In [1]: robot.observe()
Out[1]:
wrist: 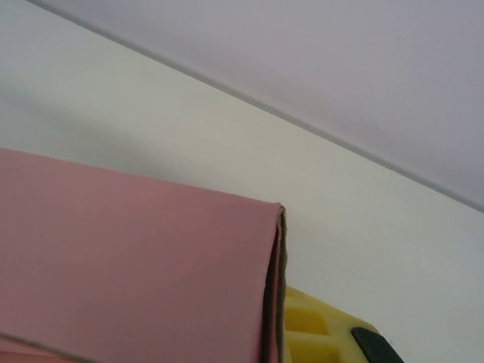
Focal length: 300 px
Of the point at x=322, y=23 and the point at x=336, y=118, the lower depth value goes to the point at x=322, y=23.
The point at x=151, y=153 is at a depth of 13.2 in.
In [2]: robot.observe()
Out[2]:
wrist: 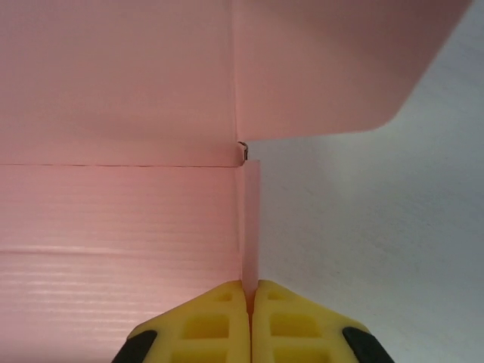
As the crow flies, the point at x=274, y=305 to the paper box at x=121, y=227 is 3.1 in.
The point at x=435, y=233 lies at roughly 4.5 in from the camera.
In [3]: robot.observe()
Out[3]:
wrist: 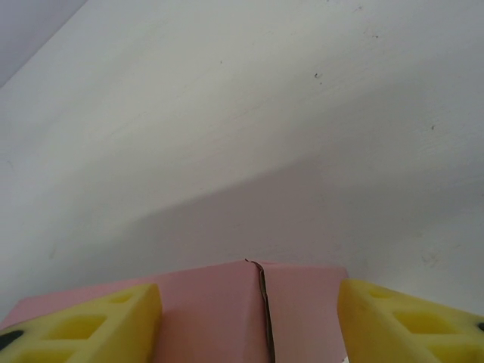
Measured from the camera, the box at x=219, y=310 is 3.6 in away.
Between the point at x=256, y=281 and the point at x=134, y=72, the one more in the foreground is the point at x=256, y=281.
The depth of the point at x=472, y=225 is 5.6 in.
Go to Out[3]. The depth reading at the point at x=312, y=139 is 7.8 in.
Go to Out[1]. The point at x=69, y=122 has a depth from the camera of 13.0 in.
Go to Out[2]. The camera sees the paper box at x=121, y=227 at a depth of 4.9 in.
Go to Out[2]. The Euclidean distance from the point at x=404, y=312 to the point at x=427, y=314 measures 0.3 in.
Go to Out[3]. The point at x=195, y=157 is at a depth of 9.8 in.
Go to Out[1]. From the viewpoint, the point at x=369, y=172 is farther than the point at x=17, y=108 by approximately 4.9 in.
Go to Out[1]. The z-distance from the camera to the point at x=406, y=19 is 13.1 in.
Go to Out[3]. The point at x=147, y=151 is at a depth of 11.2 in.
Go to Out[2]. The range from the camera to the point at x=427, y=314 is 4.5 in.
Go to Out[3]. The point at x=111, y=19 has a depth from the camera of 15.3 in.
